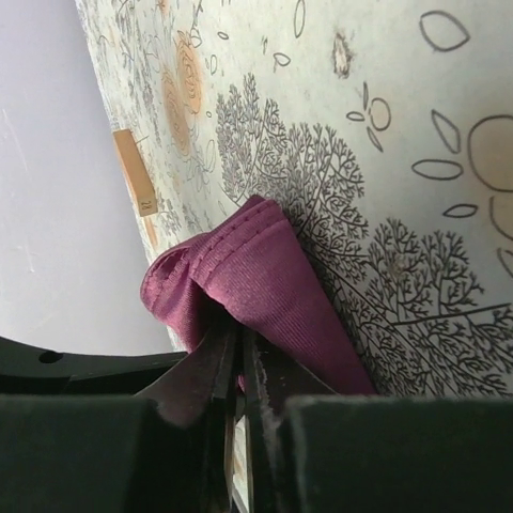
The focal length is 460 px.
<question>Say how far the tool tip is from the cloth at (x=237, y=266).</question>
<answer>0.040 metres</answer>
